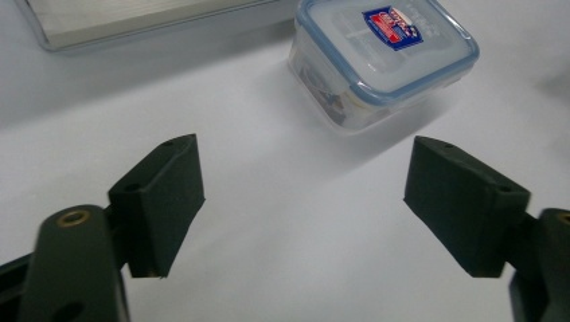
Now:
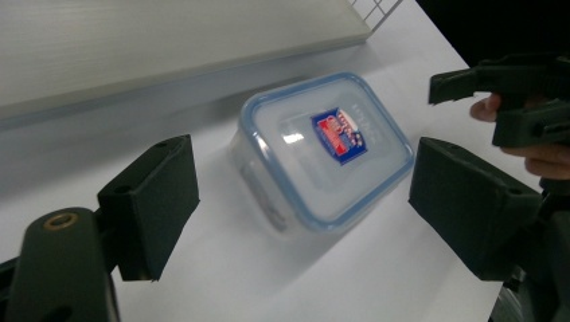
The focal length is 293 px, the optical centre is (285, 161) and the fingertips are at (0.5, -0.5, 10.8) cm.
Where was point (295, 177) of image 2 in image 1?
[349, 57]
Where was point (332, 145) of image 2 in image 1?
[385, 34]
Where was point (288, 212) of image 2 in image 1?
[343, 85]
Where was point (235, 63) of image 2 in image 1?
out of view
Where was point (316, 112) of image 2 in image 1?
[368, 8]
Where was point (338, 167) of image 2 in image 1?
[391, 51]
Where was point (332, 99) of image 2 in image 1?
[384, 0]
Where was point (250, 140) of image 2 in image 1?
[306, 29]
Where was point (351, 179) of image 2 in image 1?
[406, 63]
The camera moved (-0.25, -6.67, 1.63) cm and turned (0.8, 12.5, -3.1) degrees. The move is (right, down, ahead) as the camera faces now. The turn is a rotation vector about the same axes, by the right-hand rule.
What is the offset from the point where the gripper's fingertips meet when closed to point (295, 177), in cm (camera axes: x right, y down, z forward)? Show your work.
Same point in image 1: (349, 57)
Lens distortion: small
With the camera's turn undone = (349, 57) rotated by (-0.8, -12.5, 3.1) degrees = (289, 66)
Parallax in y = 66 - 177 = -111 px
Pixels from centre = 66 - 161 = -95 px
Depth = (focal length * move down - pixels from centre * move ahead) / parallax = (293 * (-6.67) - (-95) * 1.63) / (-111) = (-1954.31 - (-154.85)) / (-111) = -1799.46 / (-111) = 16.2 cm
Right of the camera = (x - centre x) * depth / focal length = (295 - 285) * 16.2 / 293 = 0.6 cm
Down from the camera = (y - centre y) * depth / focal length = (177 - 161) * 16.2 / 293 = 0.9 cm
From the fingertips = (right, down, depth) - fingertips = (0.6, 0.9, 16.2) - (0.5, -0.5, 10.8) = (0.1, 1.4, 5.4) cm
Between the fingers? no
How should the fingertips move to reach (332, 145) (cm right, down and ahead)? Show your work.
Same point in image 1: (385, 34)
Lens distortion: small
With the camera's turn undone = (385, 34) rotated by (-0.8, -12.5, 3.1) degrees = (323, 49)
Parallax in y = 49 - 145 = -96 px
Pixels from centre = 49 - 161 = -112 px
Depth = (focal length * move down - pixels from centre * move ahead) / parallax = (293 * (-6.67) - (-112) * 1.63) / (-96) = (-1954.31 - (-182.56)) / (-96) = -1771.75 / (-96) = 18.5 cm
Right of the camera = (x - centre x) * depth / focal length = (332 - 285) * 18.5 / 293 = 3.0 cm
Down from the camera = (y - centre y) * depth / focal length = (145 - 161) * 18.5 / 293 = -1.0 cm
From the fingertips = (right, down, depth) - fingertips = (3.0, -1.0, 18.5) - (0.5, -0.5, 10.8) = (2.5, -0.5, 7.7) cm
Between the fingers? no
